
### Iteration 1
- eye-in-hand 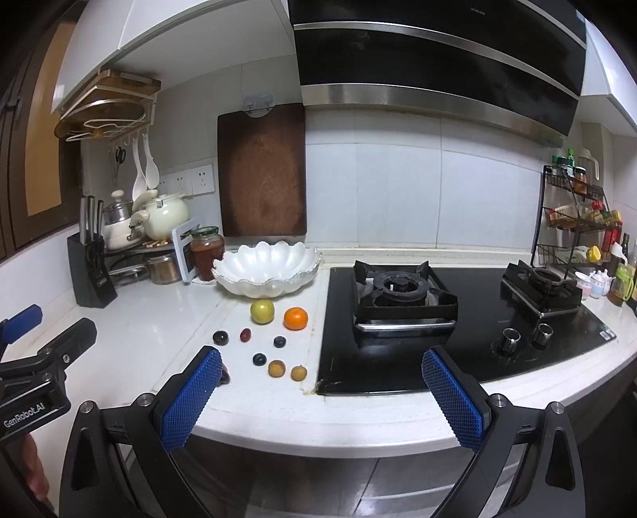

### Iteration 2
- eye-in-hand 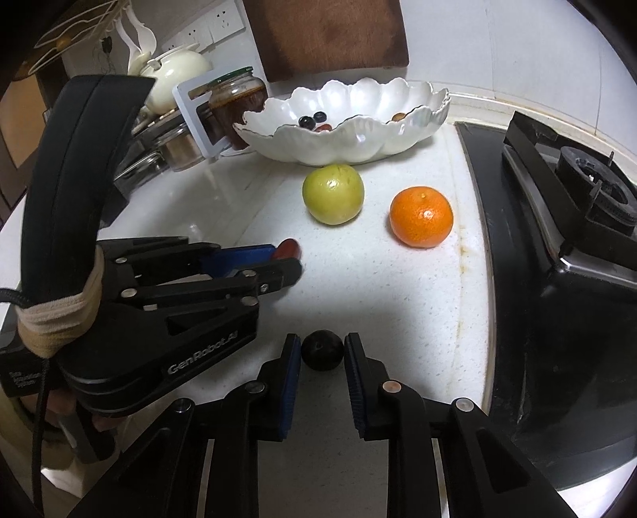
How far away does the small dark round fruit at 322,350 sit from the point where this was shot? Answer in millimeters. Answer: Approximately 118 mm
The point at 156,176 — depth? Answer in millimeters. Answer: Approximately 479 mm
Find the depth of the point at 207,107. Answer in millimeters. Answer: Approximately 330 mm
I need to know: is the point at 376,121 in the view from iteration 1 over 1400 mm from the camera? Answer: Nope
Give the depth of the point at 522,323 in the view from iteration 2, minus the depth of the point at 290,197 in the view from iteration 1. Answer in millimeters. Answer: -559 mm
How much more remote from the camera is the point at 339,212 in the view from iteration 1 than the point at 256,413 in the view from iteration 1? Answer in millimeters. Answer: Approximately 426 mm
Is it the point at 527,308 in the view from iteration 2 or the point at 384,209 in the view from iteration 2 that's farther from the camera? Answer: The point at 384,209 in the view from iteration 2
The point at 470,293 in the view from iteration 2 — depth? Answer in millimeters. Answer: Approximately 133 mm
